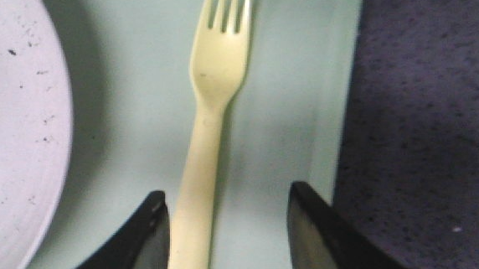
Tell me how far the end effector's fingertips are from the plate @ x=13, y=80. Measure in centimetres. 13.0 centimetres
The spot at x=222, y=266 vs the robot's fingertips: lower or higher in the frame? lower
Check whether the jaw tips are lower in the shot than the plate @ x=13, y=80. yes
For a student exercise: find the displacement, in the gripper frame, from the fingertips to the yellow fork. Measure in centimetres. left: 0.6 centimetres, up: 2.5 centimetres, forward: 8.1 centimetres
